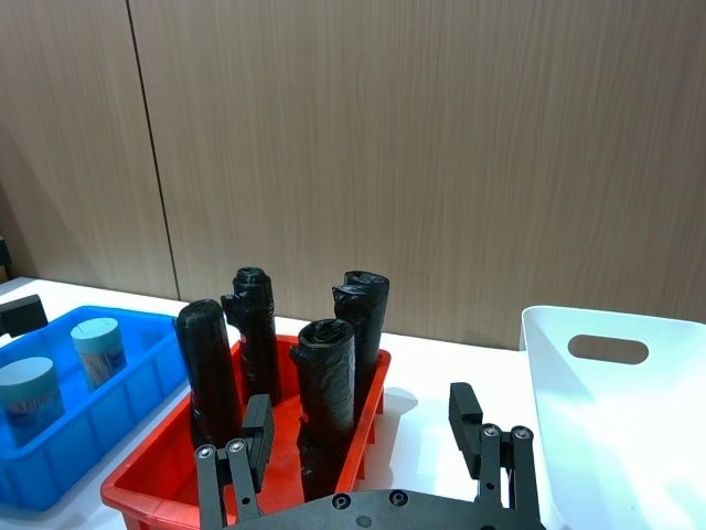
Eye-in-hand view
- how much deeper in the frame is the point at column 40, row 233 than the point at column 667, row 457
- about 382 mm
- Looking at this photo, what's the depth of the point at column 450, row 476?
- about 408 mm
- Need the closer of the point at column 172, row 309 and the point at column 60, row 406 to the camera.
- the point at column 60, row 406
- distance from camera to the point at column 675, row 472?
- about 404 mm
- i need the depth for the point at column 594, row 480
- about 405 mm
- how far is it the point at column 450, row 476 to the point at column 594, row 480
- about 135 mm
